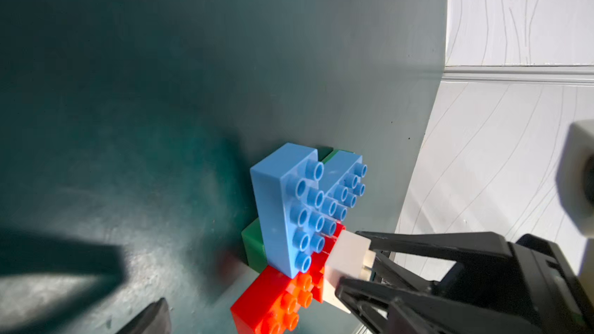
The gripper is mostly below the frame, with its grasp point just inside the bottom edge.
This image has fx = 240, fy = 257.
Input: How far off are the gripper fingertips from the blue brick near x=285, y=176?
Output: 5.5cm.
